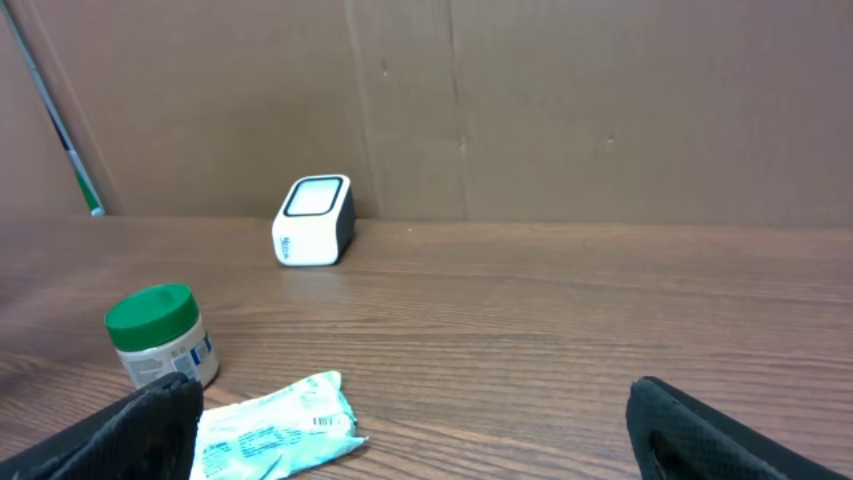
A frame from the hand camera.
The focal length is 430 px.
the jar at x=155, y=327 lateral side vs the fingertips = left
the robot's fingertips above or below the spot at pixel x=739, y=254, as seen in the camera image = below
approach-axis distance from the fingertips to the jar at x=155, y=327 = 21 cm
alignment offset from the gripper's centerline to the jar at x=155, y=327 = left 21 cm, down 13 cm
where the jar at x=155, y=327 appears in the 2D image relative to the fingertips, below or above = above
